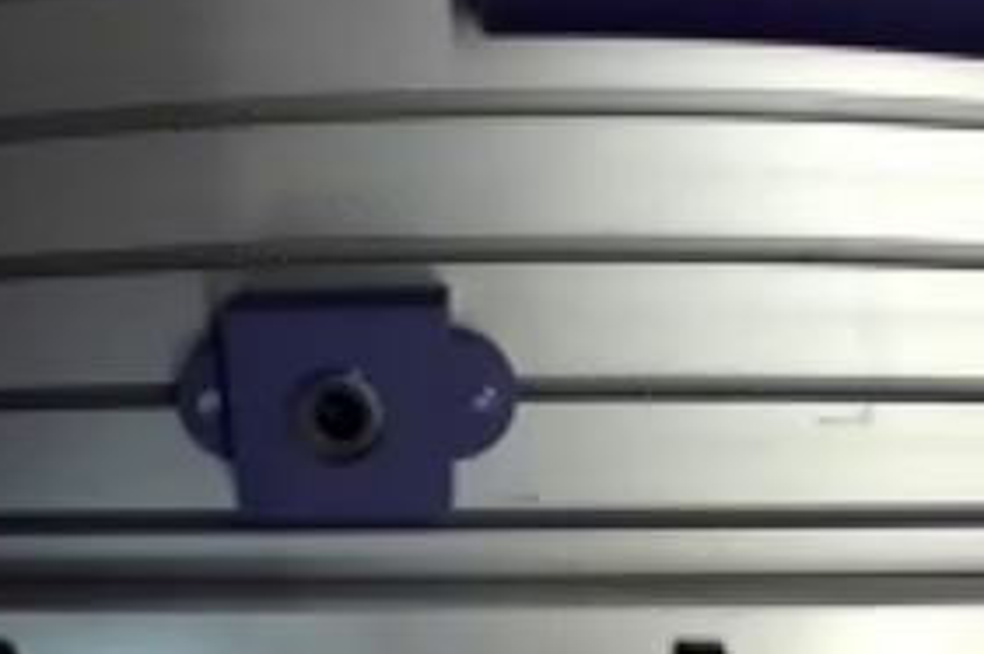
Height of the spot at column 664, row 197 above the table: 0.000 m.
